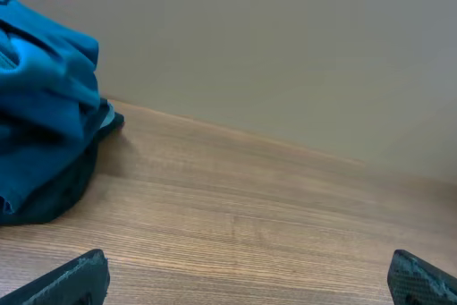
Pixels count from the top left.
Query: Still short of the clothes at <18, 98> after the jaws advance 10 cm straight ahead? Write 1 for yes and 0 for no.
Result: 1
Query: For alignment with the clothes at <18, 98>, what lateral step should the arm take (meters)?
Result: 0.196 left
